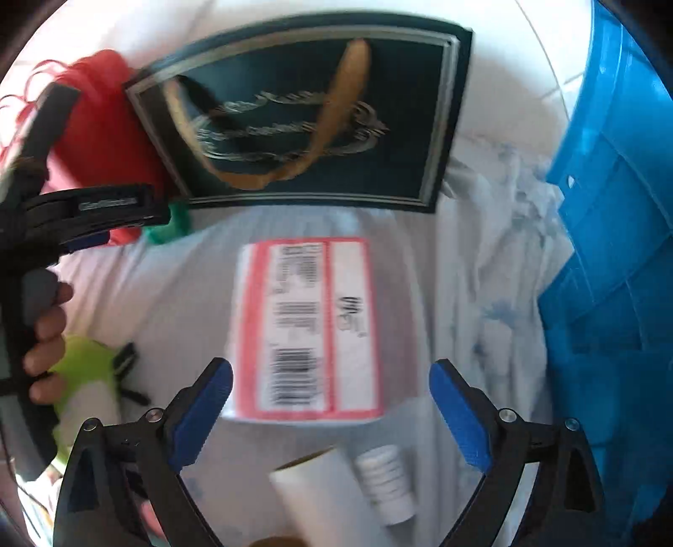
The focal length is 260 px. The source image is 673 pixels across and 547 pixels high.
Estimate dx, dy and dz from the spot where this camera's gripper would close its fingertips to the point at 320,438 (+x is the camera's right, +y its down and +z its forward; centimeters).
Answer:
(-0.8, 5.8, 1.4)

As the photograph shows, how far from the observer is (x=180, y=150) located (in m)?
0.209

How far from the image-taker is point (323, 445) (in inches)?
5.55

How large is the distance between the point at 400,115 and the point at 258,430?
259 mm

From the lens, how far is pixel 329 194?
0.238 metres

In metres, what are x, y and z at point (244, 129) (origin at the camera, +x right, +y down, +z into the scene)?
(-0.076, -0.137, 0.186)

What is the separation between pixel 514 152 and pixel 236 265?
1.282 ft

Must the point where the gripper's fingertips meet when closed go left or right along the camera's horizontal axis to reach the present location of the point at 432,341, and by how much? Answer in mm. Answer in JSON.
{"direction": "right", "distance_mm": 64}

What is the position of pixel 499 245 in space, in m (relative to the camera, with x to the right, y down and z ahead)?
(0.148, -0.036, 0.191)

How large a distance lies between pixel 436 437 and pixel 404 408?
28 mm

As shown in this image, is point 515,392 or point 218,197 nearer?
point 515,392

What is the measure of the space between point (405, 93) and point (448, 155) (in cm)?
7.1

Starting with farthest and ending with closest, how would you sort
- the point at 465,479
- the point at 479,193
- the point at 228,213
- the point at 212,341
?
1. the point at 228,213
2. the point at 479,193
3. the point at 212,341
4. the point at 465,479

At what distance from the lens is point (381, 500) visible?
3.94 inches

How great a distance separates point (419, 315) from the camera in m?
0.168

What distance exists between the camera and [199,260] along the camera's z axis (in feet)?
0.733

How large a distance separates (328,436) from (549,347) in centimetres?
17.0

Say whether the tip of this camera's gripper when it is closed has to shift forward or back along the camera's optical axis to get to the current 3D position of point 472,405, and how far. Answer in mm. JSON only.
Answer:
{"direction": "back", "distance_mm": 57}

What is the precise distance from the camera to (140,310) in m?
0.203

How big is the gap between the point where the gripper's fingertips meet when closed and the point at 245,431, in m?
0.088

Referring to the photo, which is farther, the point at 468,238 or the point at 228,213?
the point at 228,213

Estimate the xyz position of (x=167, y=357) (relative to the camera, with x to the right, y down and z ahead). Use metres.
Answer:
(-0.138, 0.058, 0.181)

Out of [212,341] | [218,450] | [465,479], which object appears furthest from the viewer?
[212,341]

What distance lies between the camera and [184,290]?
20.9 centimetres

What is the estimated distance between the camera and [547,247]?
19.1 centimetres

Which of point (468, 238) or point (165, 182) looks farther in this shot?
point (165, 182)
